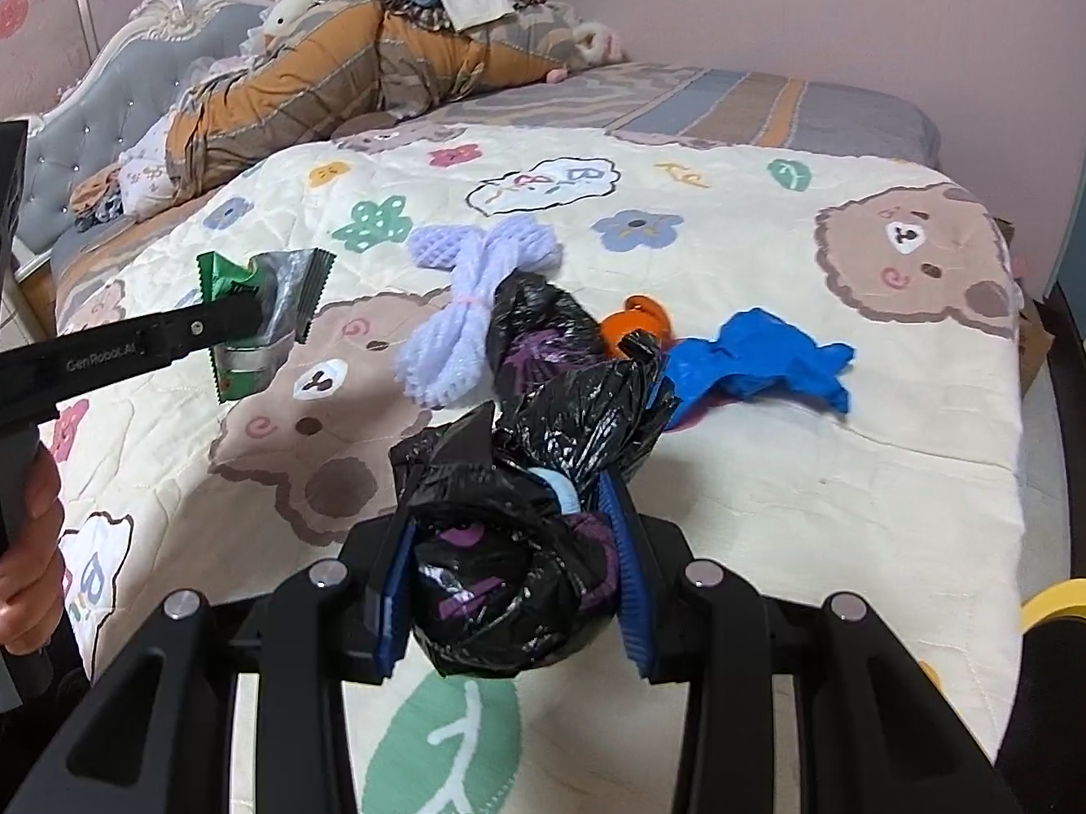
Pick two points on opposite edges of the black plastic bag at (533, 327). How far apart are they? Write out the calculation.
Physical size ~ 5.5 cm
Edges: (487, 351), (579, 305)
Size in the image = sqrt((579 - 487)**2 + (351 - 305)**2) = 103 px
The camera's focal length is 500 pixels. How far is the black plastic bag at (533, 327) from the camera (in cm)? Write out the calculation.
Depth = focal length * physical size / size in the image = 500 * 5.5 / 103 = 26.7 cm
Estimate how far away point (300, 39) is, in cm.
99.7
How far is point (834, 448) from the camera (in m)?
0.221
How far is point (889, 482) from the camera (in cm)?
19.8
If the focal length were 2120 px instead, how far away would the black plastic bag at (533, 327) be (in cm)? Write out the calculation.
Depth = focal length * physical size / size in the image = 2120 * 5.5 / 103 = 113.2 cm
